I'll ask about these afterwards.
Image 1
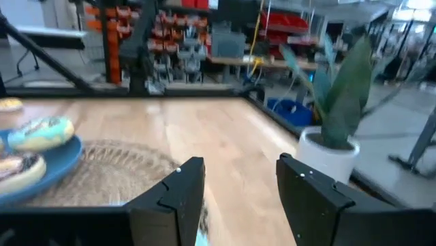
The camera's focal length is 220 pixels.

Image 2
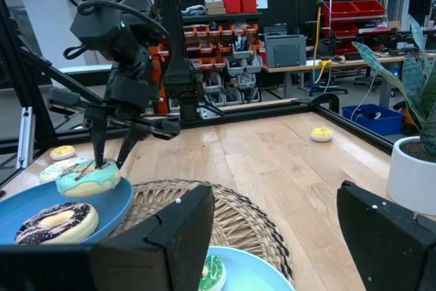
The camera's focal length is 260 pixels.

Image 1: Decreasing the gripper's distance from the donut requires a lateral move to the left.
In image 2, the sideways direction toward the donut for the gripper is left.
